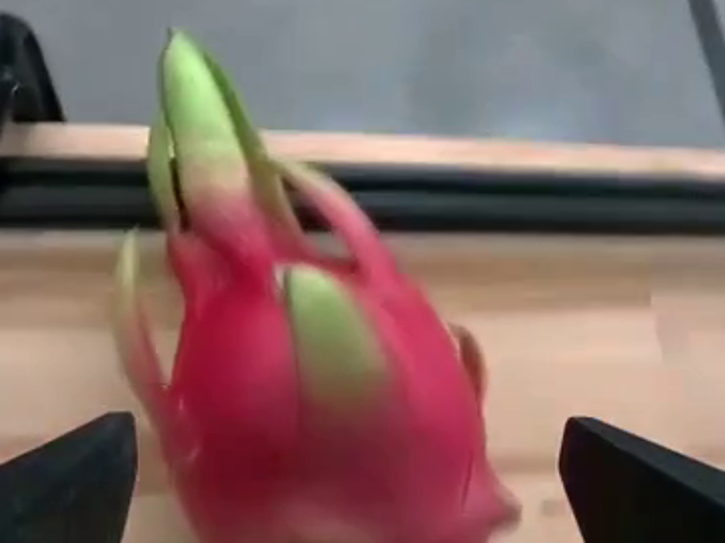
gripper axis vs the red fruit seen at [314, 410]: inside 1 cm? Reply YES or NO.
NO.
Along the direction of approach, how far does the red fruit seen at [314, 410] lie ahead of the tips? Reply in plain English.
To be level with the red fruit seen at [314, 410], the gripper must still advance 5.5 cm.
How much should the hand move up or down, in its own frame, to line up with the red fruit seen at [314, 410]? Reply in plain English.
In the end effector's frame, the vertical correction needed to align with the red fruit seen at [314, 410] is 2.1 cm down.
